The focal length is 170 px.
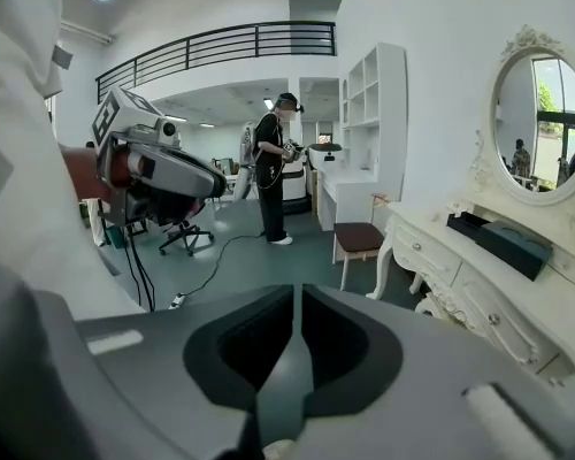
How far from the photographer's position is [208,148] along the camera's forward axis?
4466mm

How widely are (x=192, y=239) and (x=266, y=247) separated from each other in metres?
1.020

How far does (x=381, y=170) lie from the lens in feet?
4.099

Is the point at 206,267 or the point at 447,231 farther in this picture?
the point at 206,267

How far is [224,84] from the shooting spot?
2.511 m

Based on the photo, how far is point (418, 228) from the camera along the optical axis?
2.040 ft

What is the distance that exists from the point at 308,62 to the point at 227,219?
3.159 metres

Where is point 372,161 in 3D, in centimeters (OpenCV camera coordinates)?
(95.4, -75.6, 172.5)

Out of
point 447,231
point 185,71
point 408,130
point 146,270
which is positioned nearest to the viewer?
point 447,231

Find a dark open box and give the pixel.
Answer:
(503, 242)

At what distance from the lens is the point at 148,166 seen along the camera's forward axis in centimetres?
14.9

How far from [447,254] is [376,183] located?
958mm

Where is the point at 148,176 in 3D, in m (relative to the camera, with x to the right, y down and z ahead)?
(-0.147, -0.051, 0.152)

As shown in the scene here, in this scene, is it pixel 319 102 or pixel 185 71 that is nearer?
pixel 185 71

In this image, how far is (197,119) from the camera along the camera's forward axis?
3.990 meters

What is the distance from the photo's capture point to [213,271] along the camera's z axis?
1.641 meters

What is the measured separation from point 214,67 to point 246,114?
170.3 centimetres

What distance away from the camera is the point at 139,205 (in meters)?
0.179
